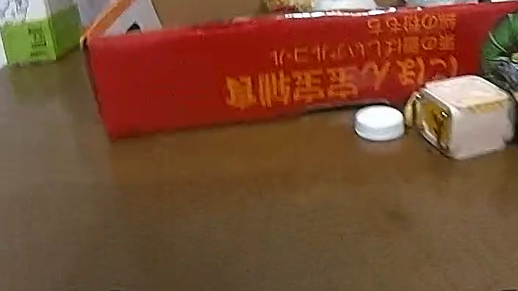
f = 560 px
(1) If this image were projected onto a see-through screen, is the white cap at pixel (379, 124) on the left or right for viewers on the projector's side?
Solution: Right
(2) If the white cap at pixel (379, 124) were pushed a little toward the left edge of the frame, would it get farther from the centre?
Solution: No
